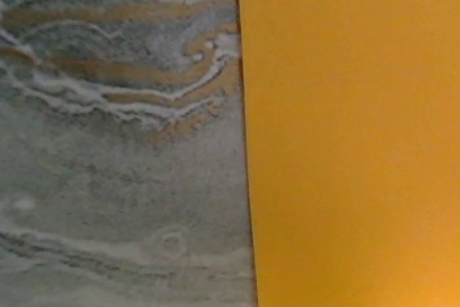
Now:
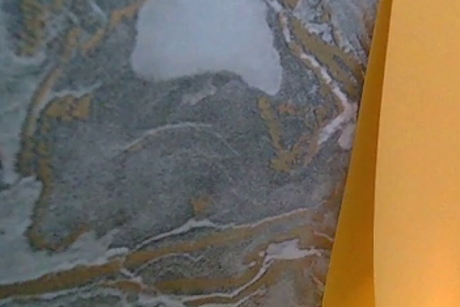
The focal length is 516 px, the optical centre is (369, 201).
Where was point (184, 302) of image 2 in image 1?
[102, 94]
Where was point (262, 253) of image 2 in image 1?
[210, 45]
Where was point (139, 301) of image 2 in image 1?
[34, 80]
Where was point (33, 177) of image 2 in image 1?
out of view
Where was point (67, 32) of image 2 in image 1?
out of view
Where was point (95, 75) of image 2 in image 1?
out of view
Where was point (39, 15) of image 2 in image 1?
out of view
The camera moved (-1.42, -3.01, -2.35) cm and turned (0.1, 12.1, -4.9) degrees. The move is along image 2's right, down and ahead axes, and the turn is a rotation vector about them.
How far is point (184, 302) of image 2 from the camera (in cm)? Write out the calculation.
Match in image 1: (102, 94)
Lens distortion: small
With the camera's turn undone = (102, 94) rotated by (-0.1, -12.1, 4.9) degrees = (-43, 48)
Shift in y = 48 - 302 = -254 px
Pixels from centre = 48 - 201 = -153 px
Depth = (focal length · move down - pixels from centre · move ahead) / shift = (516 · (-3.01) - (-153) · (-2.35)) / (-254) = (-1553.16 - 359.55) / (-254) = -1912.71 / (-254) = 7.5 cm
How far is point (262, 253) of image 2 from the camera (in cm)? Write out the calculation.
Match in image 1: (210, 45)
Lens distortion: small
With the camera's turn undone = (210, 45) rotated by (-0.1, -12.1, 4.9) degrees = (96, 13)
Shift in y = 13 - 253 = -240 px
Pixels from centre = 13 - 201 = -188 px
Depth = (focal length · move down - pixels from centre · move ahead) / shift = (516 · (-3.01) - (-188) · (-2.35)) / (-240) = (-1553.16 - 441.8) / (-240) = -1994.96 / (-240) = 8.3 cm
